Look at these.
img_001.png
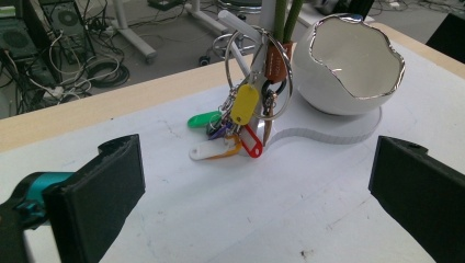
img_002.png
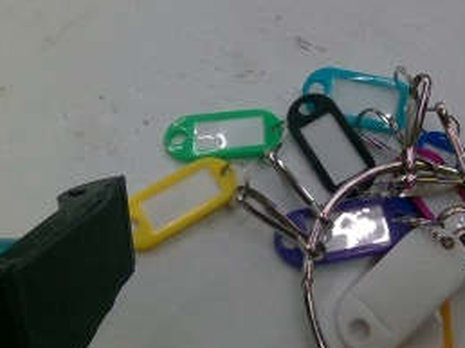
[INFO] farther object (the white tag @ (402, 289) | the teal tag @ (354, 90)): the teal tag
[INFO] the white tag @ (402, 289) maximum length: 4.4 cm
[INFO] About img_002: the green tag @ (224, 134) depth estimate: 16.1 cm
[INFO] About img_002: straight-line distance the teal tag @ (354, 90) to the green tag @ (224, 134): 6.1 cm
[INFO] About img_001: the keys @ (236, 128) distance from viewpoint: 26.3 cm
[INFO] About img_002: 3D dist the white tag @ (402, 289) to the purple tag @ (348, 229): 2.7 cm
